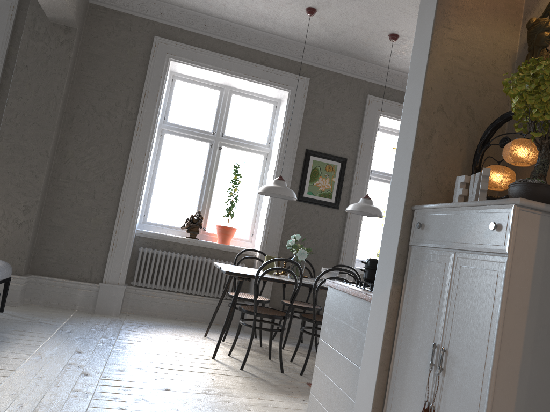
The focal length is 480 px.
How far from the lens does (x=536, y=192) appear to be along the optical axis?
158 cm

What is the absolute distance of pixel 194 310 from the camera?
5322mm

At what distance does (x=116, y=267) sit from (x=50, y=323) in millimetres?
923

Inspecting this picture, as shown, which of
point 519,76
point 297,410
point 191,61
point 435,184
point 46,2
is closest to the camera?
point 519,76

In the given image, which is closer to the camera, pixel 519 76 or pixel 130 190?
pixel 519 76

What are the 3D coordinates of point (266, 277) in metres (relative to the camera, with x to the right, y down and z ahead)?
(-0.24, 0.60, 3.99)

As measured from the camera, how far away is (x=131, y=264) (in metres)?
5.18

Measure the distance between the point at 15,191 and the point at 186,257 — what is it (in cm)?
178

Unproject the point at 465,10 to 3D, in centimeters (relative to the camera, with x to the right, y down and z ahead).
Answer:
(79, -91, 221)

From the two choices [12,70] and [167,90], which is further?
[167,90]

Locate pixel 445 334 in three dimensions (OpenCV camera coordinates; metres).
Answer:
(0.54, 0.46, 1.70)

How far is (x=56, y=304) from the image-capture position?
4.75 metres

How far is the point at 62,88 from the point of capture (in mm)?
4675

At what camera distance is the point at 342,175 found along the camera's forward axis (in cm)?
562

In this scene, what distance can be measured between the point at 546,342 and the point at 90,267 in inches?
175

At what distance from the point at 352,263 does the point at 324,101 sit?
1937mm

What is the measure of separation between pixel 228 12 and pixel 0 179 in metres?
2.78

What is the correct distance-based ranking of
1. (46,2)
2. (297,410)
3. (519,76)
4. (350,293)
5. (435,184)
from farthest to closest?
(46,2)
(297,410)
(350,293)
(435,184)
(519,76)

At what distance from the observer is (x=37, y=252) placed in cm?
474

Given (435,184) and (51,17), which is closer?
(435,184)

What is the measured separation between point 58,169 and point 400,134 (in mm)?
3861

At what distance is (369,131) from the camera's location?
5.71 m
